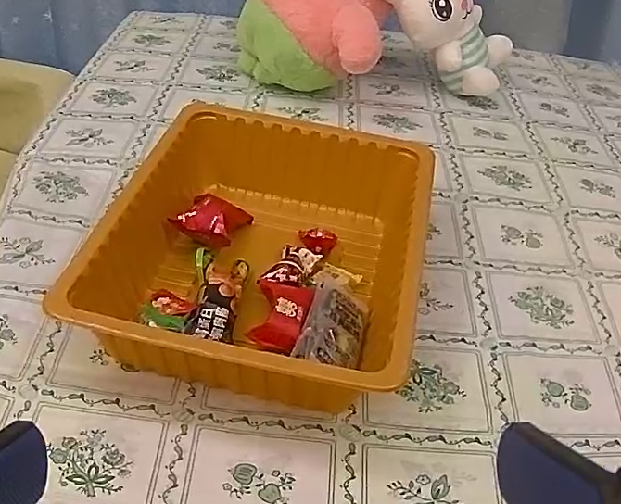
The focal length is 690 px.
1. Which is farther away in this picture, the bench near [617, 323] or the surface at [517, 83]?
The surface at [517, 83]
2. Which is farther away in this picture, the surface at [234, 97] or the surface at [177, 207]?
The surface at [234, 97]
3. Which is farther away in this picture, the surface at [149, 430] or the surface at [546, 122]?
The surface at [546, 122]
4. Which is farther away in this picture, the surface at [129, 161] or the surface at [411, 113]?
The surface at [411, 113]
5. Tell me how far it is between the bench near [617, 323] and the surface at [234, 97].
45.9 centimetres
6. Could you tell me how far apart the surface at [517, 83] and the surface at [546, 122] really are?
10.5 centimetres
